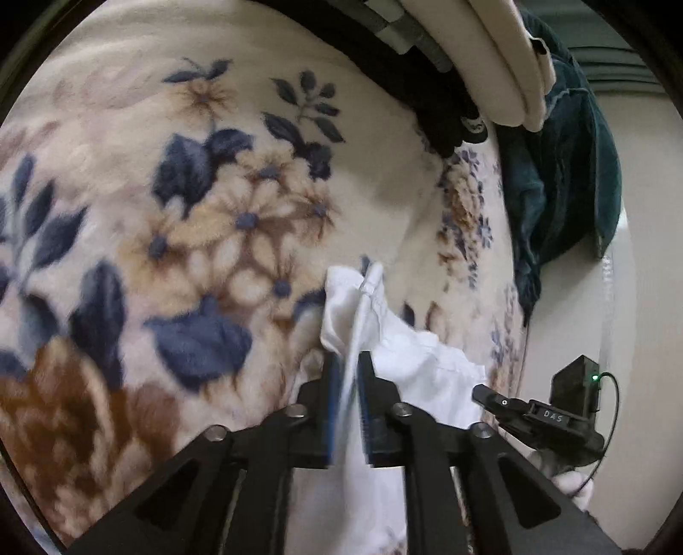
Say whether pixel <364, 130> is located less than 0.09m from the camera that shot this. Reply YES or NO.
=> NO.
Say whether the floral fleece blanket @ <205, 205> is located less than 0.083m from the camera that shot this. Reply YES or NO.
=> NO.
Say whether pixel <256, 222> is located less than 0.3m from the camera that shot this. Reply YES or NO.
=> YES.
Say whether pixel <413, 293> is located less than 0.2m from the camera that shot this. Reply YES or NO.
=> NO.
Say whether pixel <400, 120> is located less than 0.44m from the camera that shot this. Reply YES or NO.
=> YES.
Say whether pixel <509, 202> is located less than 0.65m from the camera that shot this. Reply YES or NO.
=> YES.
